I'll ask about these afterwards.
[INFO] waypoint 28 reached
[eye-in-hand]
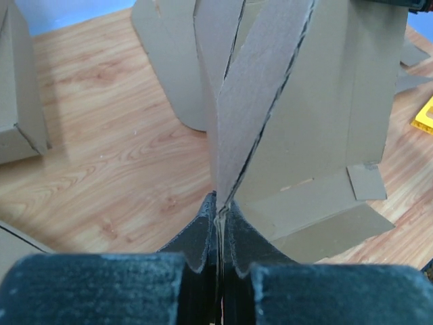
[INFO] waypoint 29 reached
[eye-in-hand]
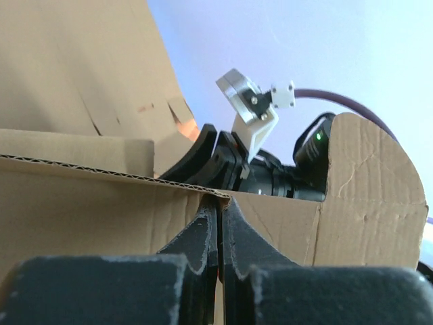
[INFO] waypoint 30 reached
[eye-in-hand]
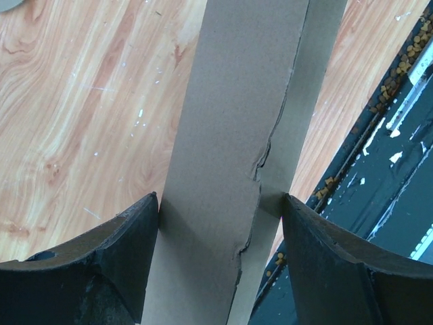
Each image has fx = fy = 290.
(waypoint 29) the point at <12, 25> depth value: 30.0 cm
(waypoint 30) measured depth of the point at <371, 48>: 30.3 cm
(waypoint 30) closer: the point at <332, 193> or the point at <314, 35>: the point at <314, 35>
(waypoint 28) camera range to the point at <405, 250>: 41.6 cm
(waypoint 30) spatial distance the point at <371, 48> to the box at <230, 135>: 26.4 cm
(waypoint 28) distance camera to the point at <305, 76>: 32.9 cm
